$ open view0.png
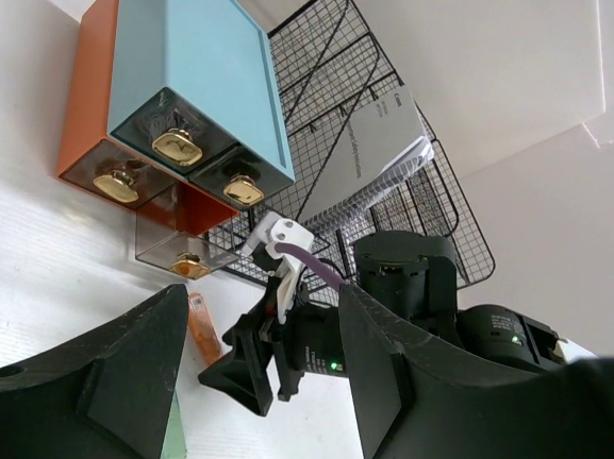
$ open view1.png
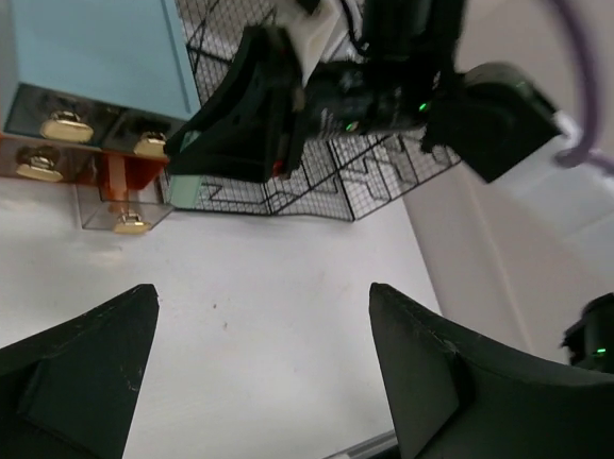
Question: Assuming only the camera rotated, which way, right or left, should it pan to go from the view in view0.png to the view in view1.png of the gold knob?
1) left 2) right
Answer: 2

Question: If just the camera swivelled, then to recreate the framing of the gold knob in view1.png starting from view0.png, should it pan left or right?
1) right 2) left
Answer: 1

